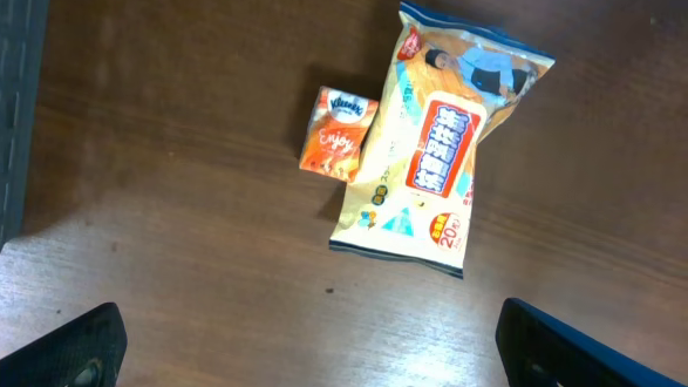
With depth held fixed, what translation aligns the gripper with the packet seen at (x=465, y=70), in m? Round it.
0.12 to the right, 0.02 up
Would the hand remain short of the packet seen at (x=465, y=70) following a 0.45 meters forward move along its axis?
No.
